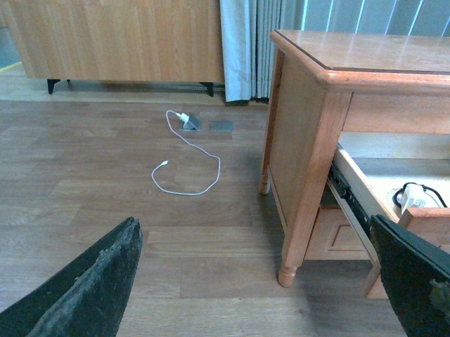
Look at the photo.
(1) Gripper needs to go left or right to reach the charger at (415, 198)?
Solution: right
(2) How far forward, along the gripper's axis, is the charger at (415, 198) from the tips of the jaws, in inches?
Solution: 9.9
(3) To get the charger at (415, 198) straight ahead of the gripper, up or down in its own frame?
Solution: down
